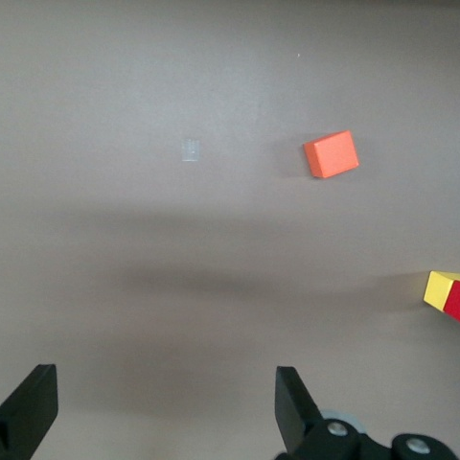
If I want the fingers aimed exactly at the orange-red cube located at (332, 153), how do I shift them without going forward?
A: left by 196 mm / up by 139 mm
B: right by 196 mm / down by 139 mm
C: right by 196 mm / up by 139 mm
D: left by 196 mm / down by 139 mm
C: right by 196 mm / up by 139 mm
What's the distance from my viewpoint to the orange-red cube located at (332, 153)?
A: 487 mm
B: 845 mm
A: 487 mm
